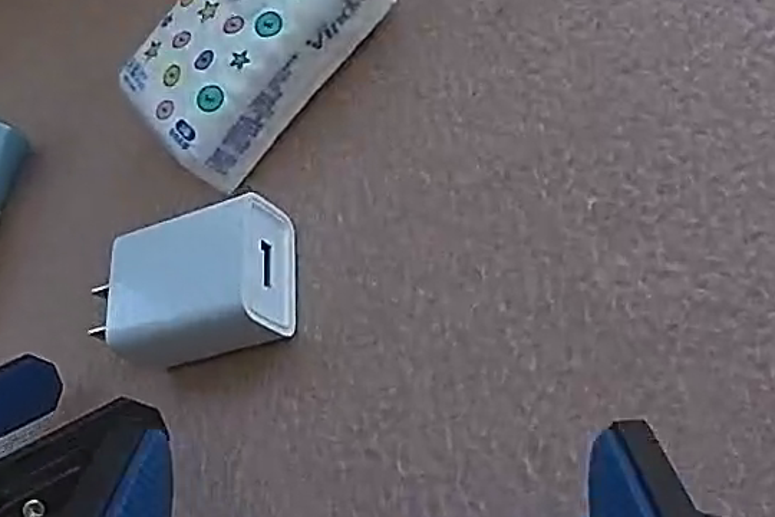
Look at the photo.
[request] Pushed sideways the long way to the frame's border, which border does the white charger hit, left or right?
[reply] right
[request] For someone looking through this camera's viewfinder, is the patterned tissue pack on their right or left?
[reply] left
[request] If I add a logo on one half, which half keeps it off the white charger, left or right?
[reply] right
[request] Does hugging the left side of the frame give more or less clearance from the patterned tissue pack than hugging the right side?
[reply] less
